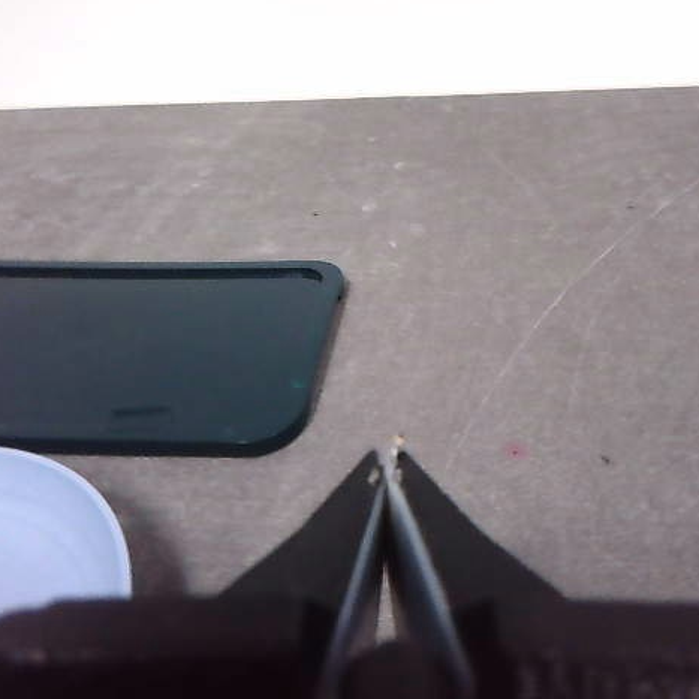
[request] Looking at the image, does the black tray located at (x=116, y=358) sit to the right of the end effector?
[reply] no
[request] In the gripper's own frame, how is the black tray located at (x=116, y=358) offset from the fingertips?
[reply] 142 mm to the left; 66 mm down; 223 mm forward
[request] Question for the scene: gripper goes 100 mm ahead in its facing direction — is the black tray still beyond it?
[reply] yes
